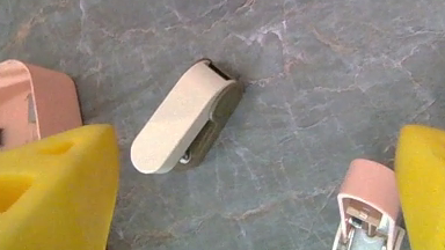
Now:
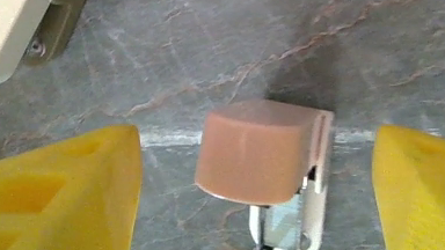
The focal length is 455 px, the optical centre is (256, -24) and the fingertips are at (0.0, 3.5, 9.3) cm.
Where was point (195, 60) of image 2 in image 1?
[297, 175]
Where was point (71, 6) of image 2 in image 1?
[216, 126]
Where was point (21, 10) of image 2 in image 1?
[194, 120]
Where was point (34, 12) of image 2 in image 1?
[199, 123]
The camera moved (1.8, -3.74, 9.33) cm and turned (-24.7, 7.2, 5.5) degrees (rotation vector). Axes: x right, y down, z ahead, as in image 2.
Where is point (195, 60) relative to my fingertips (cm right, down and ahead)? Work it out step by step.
Same point in image 1: (297, 175)
Lens distortion: small
Without the rotation = (297, 175) rotated by (24.7, -7.2, -5.5) degrees = (246, -35)
Shift in y = -35 - 60 = -95 px
Pixels from centre = -35 - (-24) = -11 px
Depth = (focal length * move down - pixels from centre * move ahead) / shift = (455 * (-3.74) - (-11) * 9.33) / (-95) = (-1701.7 - (-102.63)) / (-95) = -1599.07 / (-95) = 16.8 cm
Right of the camera = (x - centre x) * depth / focal length = (195 - 256) * 16.8 / 455 = -2.3 cm
Down from the camera = (y - centre y) * depth / focal length = (60 - (-24)) * 16.8 / 455 = 3.1 cm
Offset = (right, down, depth) - fingertips = (-2.3, 3.1, 16.8) - (0.0, 3.5, 9.3) = (-2.3, -0.4, 7.5) cm
Between the fingers? no
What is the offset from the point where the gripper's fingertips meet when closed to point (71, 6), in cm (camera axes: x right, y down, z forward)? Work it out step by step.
Same point in image 1: (216, 126)
Lens distortion: small
Without the rotation = (216, 126) rotated by (24.7, -7.2, -5.5) degrees = (165, -69)
Shift in x = 165 - 71 = 94 px
Pixels from centre = 165 - 256 = -91 px
Depth = (focal length * move right - pixels from centre * move ahead) / shift = (455 * 1.8 - (-91) * 9.33) / 94 = (819 - (-849.03)) / 94 = 1668.03 / 94 = 17.7 cm
Right of the camera = (x - centre x) * depth / focal length = (71 - 256) * 17.7 / 455 = -7.2 cm
Down from the camera = (y - centre y) * depth / focal length = (6 - (-24)) * 17.7 / 455 = 1.2 cm
Offset = (right, down, depth) - fingertips = (-7.2, 1.2, 17.7) - (0.0, 3.5, 9.3) = (-7.2, -2.3, 8.4) cm
Between the fingers? no
